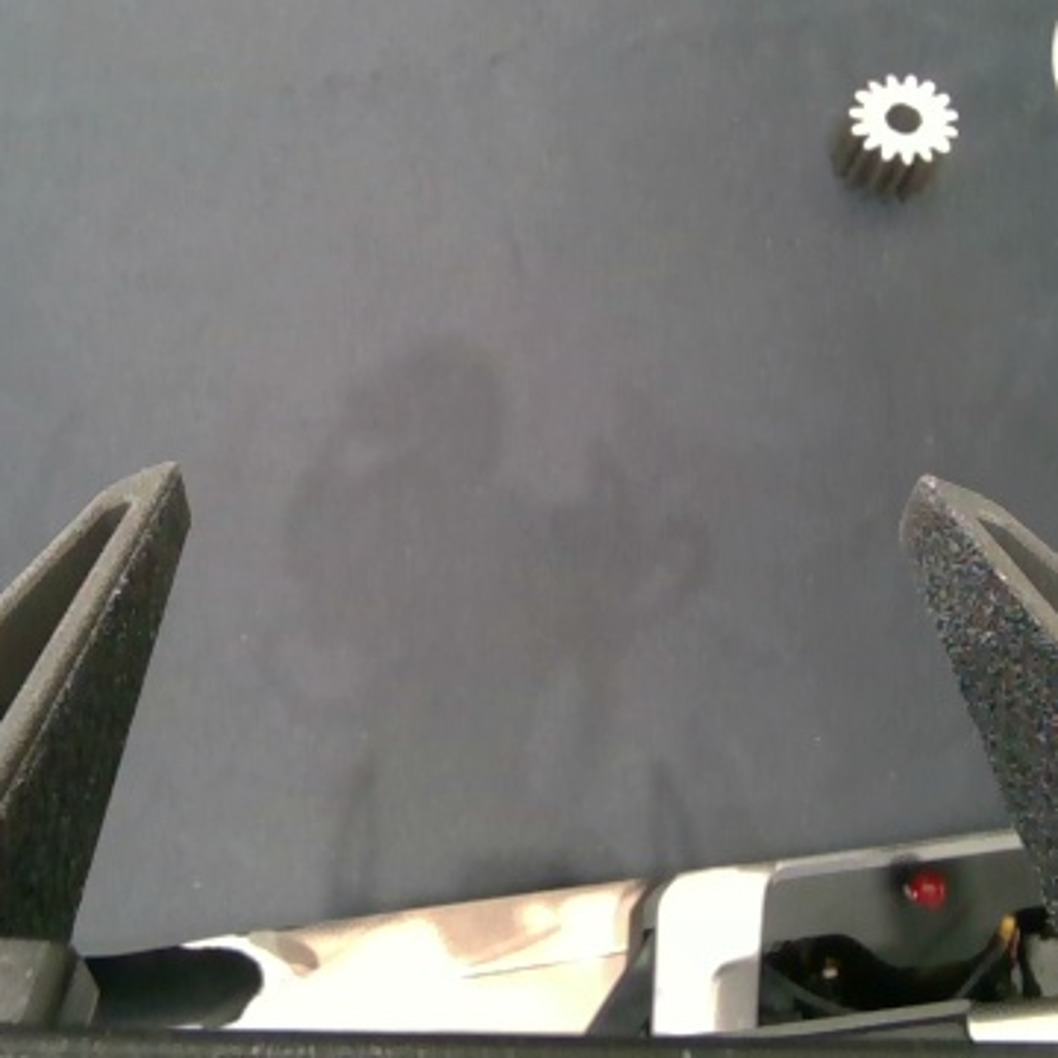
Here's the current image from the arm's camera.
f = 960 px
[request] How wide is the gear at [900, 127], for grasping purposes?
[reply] I'd estimate 4.0 centimeters.
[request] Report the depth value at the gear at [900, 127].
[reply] 39.2 centimeters.
